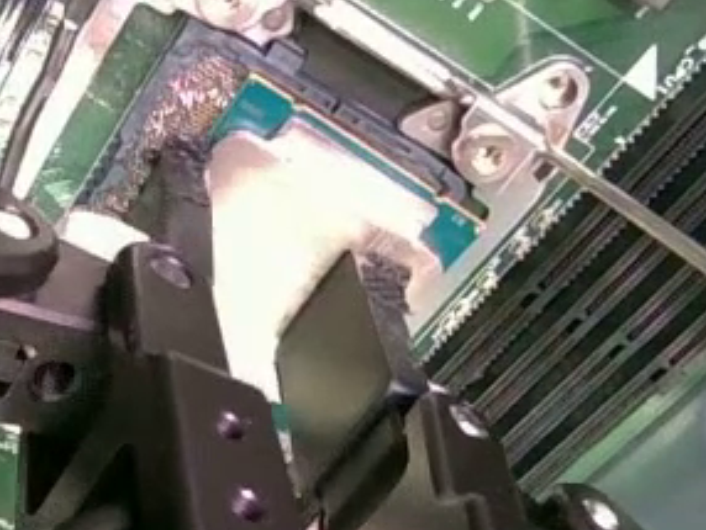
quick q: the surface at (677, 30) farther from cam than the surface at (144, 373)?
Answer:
Yes.
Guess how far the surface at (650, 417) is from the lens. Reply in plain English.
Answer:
From the look of it, the surface at (650, 417) is 193 mm from the camera.
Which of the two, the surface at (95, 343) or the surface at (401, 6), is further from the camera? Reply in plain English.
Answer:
From the camera's viewpoint, the farther of the surface at (95, 343) and the surface at (401, 6) is the surface at (401, 6).
